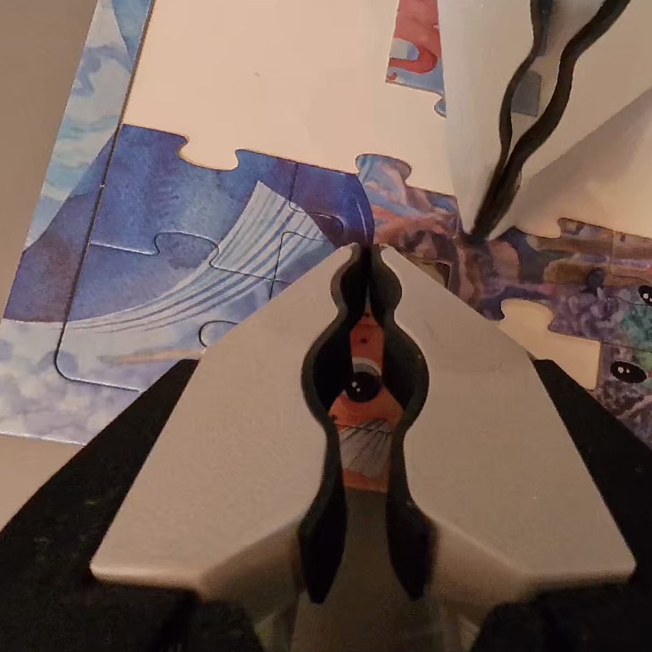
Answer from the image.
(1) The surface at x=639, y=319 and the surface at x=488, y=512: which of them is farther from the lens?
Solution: In this photo, of the surface at x=639, y=319 and the surface at x=488, y=512, the more distant one is the surface at x=639, y=319.
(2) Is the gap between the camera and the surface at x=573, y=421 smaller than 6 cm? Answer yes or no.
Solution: No.
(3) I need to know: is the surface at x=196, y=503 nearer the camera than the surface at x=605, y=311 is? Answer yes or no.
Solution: Yes.
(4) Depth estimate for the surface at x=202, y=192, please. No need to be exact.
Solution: The camera sees the surface at x=202, y=192 at a depth of 15 cm.
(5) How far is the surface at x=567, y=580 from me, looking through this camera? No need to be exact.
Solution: The photo places the surface at x=567, y=580 at a depth of 6 cm.
